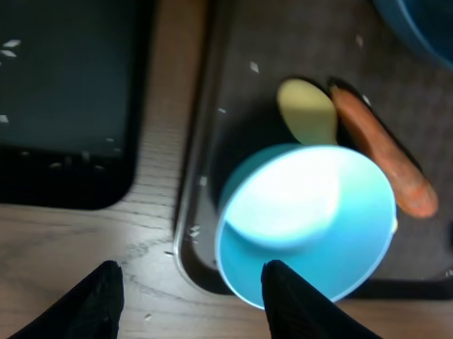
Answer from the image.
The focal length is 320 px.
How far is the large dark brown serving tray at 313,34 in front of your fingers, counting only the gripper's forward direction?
Around 149 mm to go.
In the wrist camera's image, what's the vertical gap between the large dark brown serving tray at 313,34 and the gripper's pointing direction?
Jog 60 mm up.
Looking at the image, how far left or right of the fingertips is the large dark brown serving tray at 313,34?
That's 81 mm to the right.
